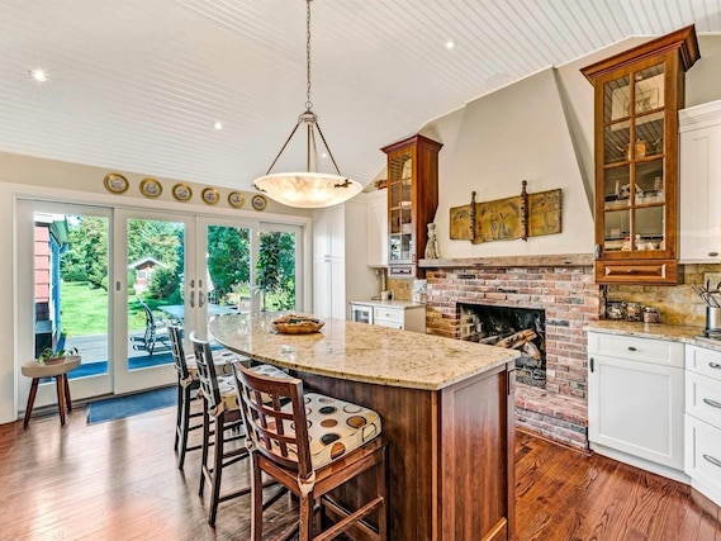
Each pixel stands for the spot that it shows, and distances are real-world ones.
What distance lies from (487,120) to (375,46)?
1383mm

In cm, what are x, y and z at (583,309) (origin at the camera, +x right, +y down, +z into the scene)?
(181, 32, 294)

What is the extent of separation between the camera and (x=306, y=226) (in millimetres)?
5416

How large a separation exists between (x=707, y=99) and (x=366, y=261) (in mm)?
3678

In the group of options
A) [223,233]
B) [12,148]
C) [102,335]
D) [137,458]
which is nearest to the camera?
[137,458]

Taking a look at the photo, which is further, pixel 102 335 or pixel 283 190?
pixel 102 335

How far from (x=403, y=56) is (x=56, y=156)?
3384 millimetres

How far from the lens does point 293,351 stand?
1859 mm

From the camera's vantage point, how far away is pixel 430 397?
4.73 ft

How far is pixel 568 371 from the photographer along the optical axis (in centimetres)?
301

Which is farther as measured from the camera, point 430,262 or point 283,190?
point 430,262

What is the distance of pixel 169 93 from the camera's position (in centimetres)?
321

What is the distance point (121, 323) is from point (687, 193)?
515cm

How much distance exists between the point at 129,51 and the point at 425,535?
3.57 metres

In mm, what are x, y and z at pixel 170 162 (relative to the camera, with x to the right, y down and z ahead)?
(-2076, -1179, 4029)

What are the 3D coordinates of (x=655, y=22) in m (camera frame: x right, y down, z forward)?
(2.03, -1.71, 2.47)

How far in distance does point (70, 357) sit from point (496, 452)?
12.5 ft

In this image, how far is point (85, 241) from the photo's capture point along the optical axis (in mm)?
3844

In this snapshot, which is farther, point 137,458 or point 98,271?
point 98,271

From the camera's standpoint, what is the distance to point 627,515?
199cm

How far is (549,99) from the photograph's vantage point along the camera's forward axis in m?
3.16

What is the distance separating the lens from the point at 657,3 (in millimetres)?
2297

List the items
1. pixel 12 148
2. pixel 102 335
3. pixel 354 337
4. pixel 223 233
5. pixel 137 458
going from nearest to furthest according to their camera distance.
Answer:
1. pixel 354 337
2. pixel 137 458
3. pixel 12 148
4. pixel 102 335
5. pixel 223 233
